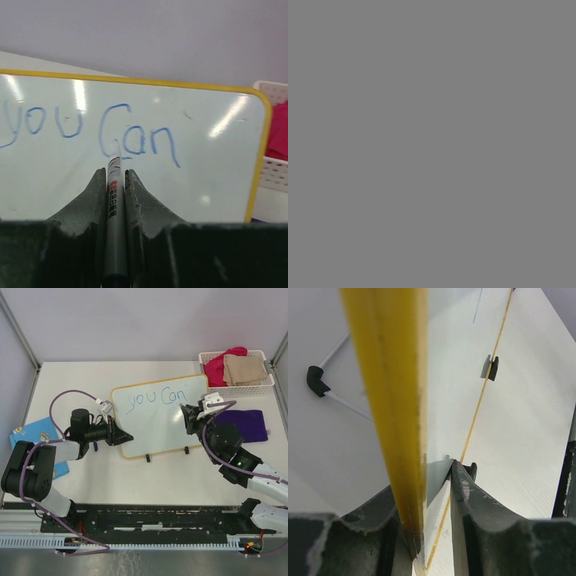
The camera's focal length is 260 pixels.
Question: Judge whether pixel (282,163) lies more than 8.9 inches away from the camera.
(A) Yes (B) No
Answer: (A)

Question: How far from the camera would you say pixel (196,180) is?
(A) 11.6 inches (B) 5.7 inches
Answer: (A)

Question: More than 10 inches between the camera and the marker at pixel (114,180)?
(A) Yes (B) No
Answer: (B)

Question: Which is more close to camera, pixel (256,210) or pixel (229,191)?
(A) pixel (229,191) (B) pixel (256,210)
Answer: (A)

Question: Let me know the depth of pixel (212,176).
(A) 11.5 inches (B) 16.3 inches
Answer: (A)

